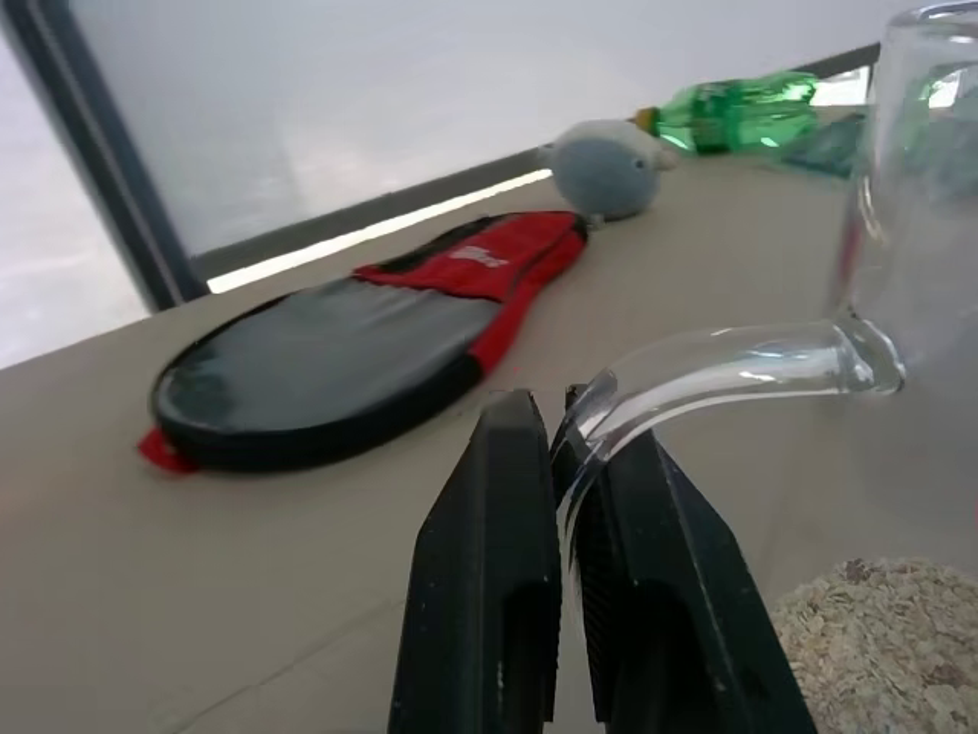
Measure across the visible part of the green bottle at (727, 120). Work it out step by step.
Physical size ≈ 5.9 cm
Endpoints: (722, 81), (732, 150)
Apparent size = sqrt((732 - 722)^2 + (150 - 81)^2) = 70 px
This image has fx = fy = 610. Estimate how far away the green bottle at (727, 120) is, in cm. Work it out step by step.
Distance from the camera = focal length * physical size / apparent size = 610 * 5.9 / 70 = 51.4 cm
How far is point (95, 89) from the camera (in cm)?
54.9
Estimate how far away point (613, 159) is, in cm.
41.1
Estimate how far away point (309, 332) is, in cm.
32.3
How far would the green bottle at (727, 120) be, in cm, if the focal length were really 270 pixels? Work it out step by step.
Distance from the camera = focal length * physical size / apparent size = 270 * 5.9 / 70 = 22.8 cm
